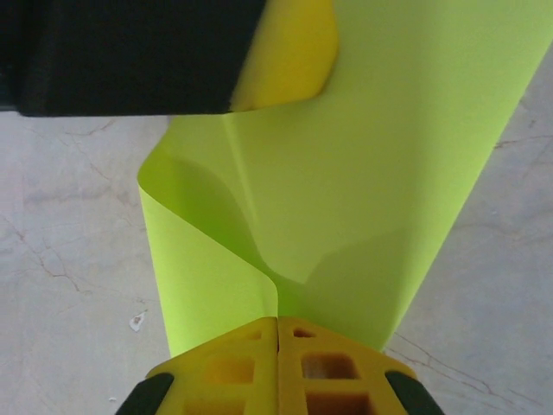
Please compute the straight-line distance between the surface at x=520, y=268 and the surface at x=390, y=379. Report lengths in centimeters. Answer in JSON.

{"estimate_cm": 4.0}

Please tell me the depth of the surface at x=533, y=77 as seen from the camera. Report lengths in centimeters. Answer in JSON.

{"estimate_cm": 7.4}

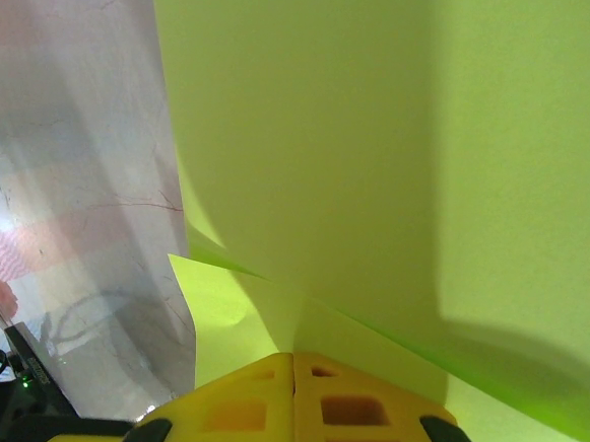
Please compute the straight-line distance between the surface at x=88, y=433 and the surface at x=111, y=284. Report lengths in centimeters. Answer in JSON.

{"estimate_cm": 5.7}

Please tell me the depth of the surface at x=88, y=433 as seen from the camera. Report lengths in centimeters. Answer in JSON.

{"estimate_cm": 13.3}

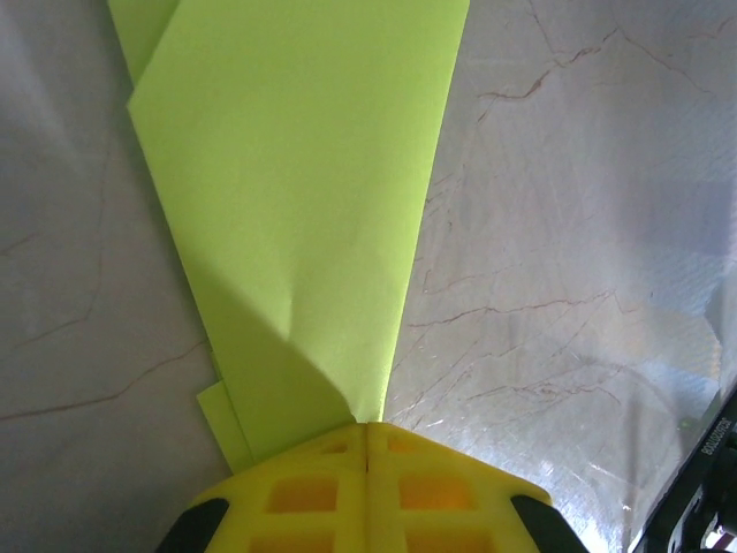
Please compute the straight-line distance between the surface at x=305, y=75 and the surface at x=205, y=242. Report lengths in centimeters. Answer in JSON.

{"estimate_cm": 2.9}

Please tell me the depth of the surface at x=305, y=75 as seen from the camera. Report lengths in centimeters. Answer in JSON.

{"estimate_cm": 6.7}

